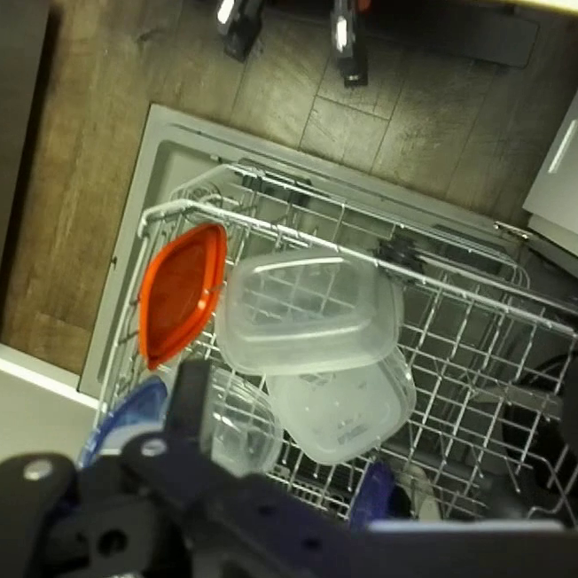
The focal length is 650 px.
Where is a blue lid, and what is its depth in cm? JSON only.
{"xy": [137, 409], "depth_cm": 79.1}
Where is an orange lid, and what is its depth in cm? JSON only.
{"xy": [181, 285], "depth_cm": 77.7}
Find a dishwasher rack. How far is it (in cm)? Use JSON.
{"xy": [484, 331], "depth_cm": 79.3}
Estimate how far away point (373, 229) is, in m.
1.186
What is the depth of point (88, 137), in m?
1.358
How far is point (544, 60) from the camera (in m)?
1.138
